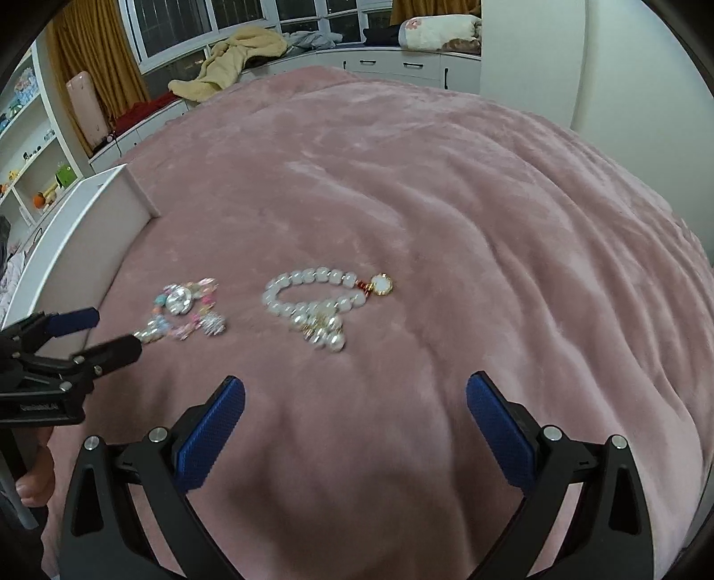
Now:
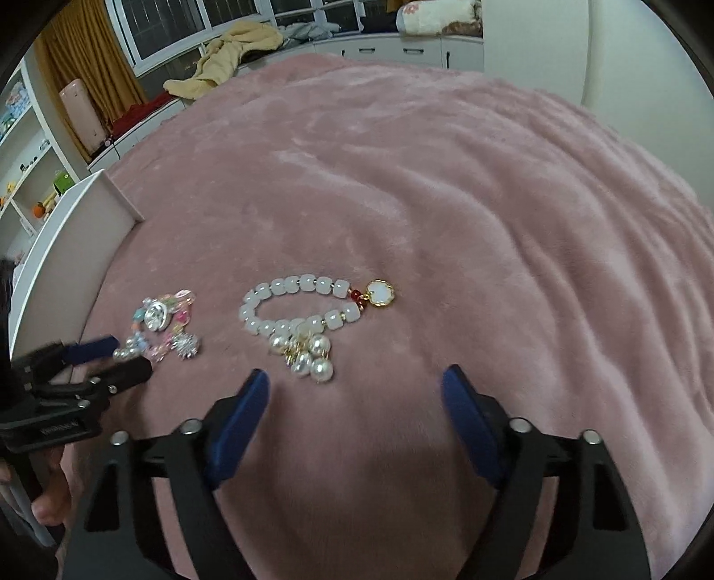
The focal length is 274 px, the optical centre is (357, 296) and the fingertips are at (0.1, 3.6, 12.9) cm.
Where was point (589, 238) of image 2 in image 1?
[555, 245]
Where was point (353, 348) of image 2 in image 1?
[360, 325]
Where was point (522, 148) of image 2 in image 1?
[503, 170]
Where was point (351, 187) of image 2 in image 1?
[357, 198]
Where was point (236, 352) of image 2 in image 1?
[260, 329]
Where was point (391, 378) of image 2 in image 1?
[391, 349]
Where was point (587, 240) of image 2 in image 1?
[552, 246]
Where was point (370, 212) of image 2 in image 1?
[373, 220]
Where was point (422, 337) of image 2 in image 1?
[415, 318]
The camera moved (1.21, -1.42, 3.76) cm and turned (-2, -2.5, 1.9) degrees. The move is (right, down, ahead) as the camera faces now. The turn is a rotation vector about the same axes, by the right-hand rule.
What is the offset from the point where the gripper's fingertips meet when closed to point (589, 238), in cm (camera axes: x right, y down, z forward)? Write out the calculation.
In image 1: (555, 245)
Lens distortion: too large to triangulate
Depth by eye ≈ 12.8 cm
Right of the camera ≈ 15.1 cm
Down from the camera ≈ -3.8 cm
From the fingertips = (right, down, depth) - fingertips = (15.1, -3.8, 12.8) - (0.1, 3.6, 12.9) = (15.0, -7.4, -0.1) cm
Is that point where the fingertips would close? no
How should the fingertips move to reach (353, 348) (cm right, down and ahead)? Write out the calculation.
In image 1: (360, 325)
Lens distortion: small
Corrected for the turn = (360, 325) rotated by (2, 2.5, -1.9) degrees = (373, 315)
Disparity in y = 315 - 348 = -33 px
Pixels from centre = 315 - 296 = 19 px
Depth = (focal length * move down - pixels from centre * move ahead) / disparity = (274 * (-1.42) - 19 * 3.76) / (-33) = (-389.08 - 71.44) / (-33) = -460.52 / (-33) = 14.0 cm
Right of the camera = (x - centre x) * depth / focal length = (353 - 357) * 14.0 / 274 = -0.2 cm
Down from the camera = (y - centre y) * depth / focal length = (348 - 296) * 14.0 / 274 = 2.7 cm
From the fingertips = (right, down, depth) - fingertips = (-0.2, 2.7, 14.0) - (0.1, 3.6, 12.9) = (-0.3, -0.9, 1.1) cm
Is that point where the fingertips would close? maybe
